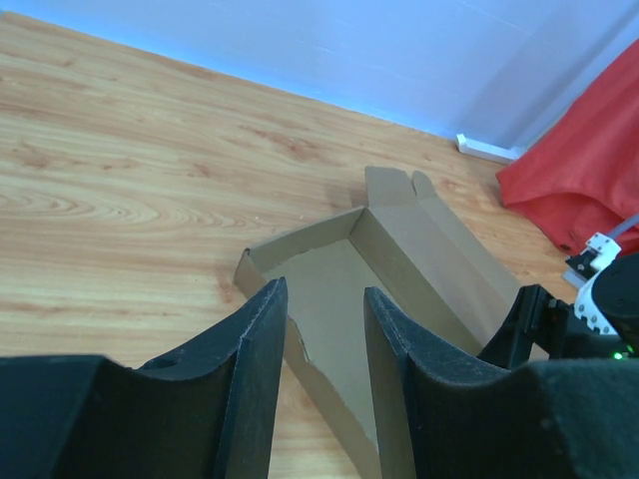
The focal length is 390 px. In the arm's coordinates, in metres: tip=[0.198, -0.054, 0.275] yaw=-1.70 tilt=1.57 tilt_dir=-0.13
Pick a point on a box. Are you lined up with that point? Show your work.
Box: pixel (404, 244)
Going straight down, the gripper lands at: (207, 443)
Gap right in the picture: about 0.190 m
Gap up in the picture: about 0.242 m
Picture right, in the arm's axes = (cos(yaw), sin(yaw)) = (cos(-1.70), sin(-1.70)) = (-0.129, -0.992)
Picture up, in the arm's axes = (-sin(yaw), cos(yaw)) = (0.992, -0.129)
Move = gap right * picture right + gap up * picture up = 0.190 * (-0.129, -0.992) + 0.242 * (0.992, -0.129) = (0.216, -0.220) m
Target = tip + move = (0.198, -0.054) + (0.216, -0.220) = (0.414, -0.274) m
Length of the move = sqrt(0.216^2 + (-0.220)^2) = 0.308 m
Lined up (within 0.02 m)? 0.308 >= 0.02, so no
